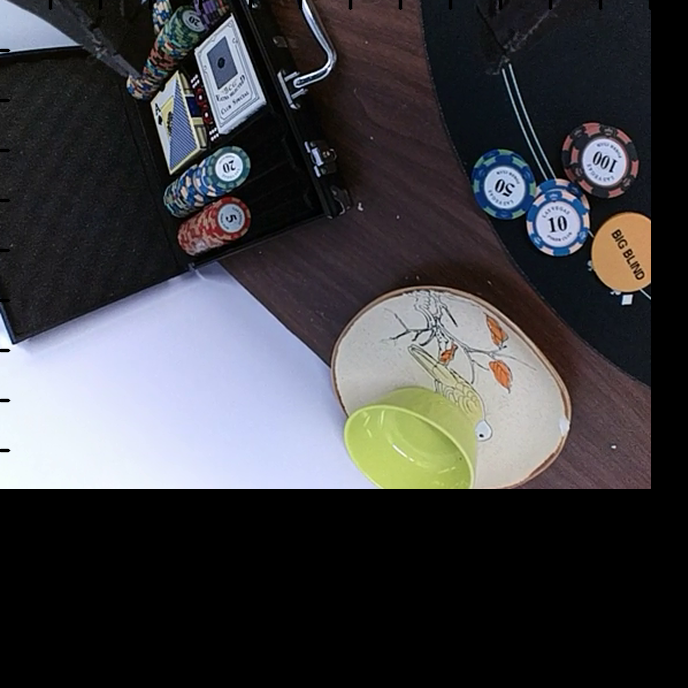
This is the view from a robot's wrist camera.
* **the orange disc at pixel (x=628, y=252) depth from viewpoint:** 184 mm
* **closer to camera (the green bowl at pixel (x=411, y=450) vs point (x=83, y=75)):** the green bowl at pixel (x=411, y=450)
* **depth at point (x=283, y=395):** 342 mm
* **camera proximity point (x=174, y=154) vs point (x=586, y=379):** point (x=586, y=379)
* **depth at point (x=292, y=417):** 328 mm
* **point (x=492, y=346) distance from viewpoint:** 251 mm
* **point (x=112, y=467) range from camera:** 231 mm
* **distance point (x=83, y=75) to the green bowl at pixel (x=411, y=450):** 518 mm
